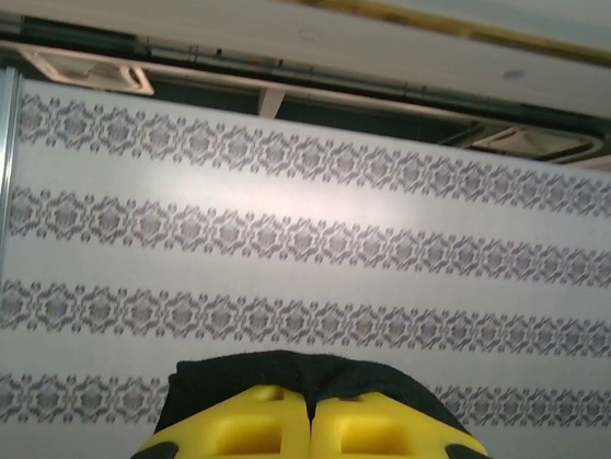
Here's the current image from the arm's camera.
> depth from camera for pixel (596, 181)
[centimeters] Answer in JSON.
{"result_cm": 82.0}
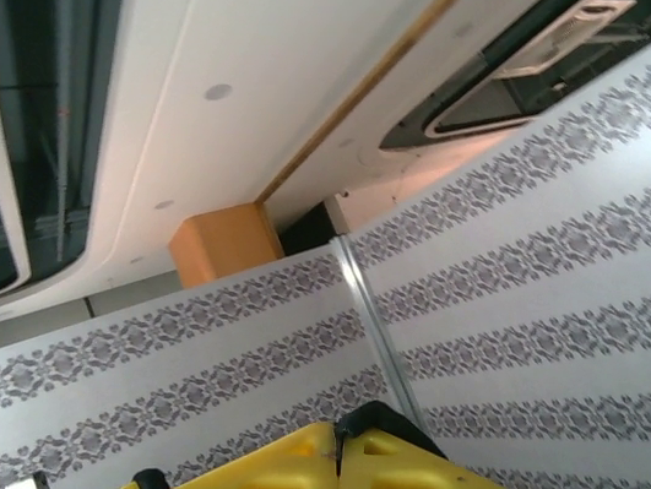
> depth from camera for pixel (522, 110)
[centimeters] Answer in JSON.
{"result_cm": 496.6}
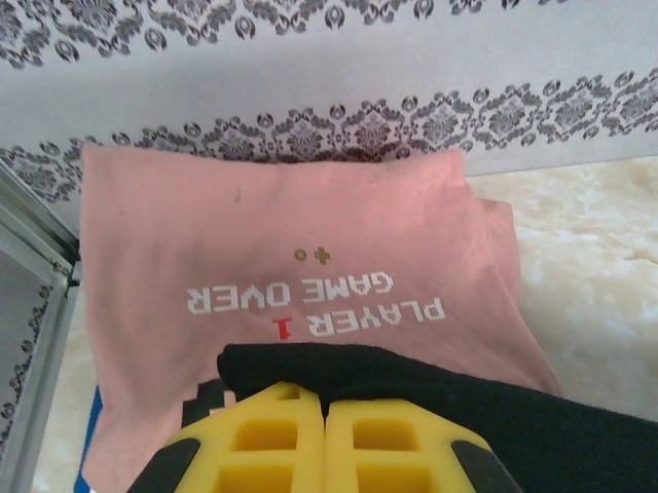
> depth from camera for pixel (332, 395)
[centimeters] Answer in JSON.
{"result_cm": 7.9}
